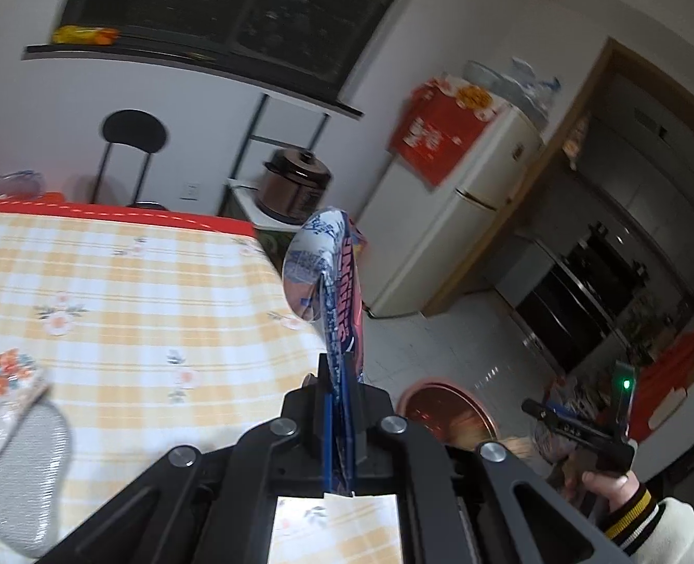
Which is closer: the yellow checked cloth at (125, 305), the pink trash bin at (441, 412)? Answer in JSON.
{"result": "yellow checked cloth"}
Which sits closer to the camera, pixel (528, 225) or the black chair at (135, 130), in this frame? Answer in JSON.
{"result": "black chair at (135, 130)"}
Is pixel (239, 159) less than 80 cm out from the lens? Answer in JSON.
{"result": false}
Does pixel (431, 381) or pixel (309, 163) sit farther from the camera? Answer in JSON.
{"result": "pixel (309, 163)"}
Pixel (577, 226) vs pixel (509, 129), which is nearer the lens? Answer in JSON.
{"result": "pixel (509, 129)"}
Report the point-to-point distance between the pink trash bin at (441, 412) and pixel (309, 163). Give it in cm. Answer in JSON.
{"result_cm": 102.0}
